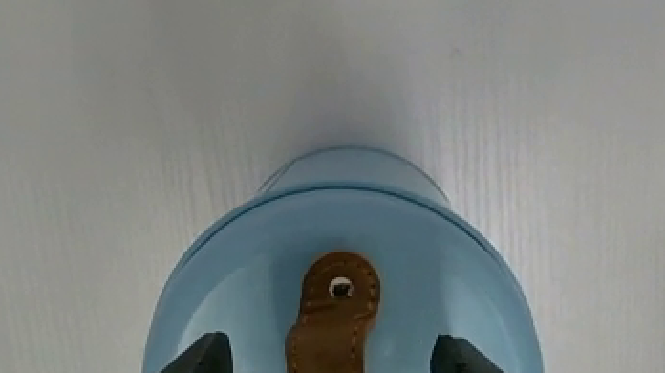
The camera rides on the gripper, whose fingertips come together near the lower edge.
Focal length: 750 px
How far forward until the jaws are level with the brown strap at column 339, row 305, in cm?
That'd be 2.5 centimetres.
